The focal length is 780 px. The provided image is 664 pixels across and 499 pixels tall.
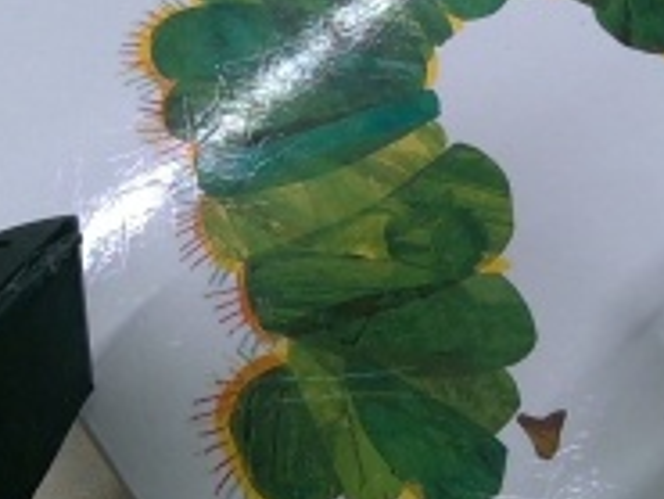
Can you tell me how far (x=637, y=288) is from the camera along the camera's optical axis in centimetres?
10.1

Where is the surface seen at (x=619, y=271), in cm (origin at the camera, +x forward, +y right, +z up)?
(10.2, 3.8, -0.3)

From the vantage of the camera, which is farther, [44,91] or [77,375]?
[44,91]

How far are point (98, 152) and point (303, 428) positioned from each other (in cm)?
4.7

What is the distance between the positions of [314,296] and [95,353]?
2.8 centimetres

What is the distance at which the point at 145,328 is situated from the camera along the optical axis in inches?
3.84

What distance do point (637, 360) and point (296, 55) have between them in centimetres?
6.4

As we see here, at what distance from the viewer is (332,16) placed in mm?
120

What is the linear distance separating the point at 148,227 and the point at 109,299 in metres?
0.011

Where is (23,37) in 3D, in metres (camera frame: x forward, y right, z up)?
(0.117, -0.047, 0.032)

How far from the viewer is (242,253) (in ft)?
0.334

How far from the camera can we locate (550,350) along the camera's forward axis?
98 millimetres

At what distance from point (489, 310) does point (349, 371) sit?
20 mm

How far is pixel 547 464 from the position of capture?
0.092 meters

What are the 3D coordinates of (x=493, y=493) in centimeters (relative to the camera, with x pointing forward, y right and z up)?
(9.1, 1.9, -2.8)

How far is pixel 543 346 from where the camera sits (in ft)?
0.321

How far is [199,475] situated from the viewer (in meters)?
0.091

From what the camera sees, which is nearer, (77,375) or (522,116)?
(77,375)

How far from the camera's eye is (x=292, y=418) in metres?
0.094

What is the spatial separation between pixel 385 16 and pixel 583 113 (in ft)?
0.111
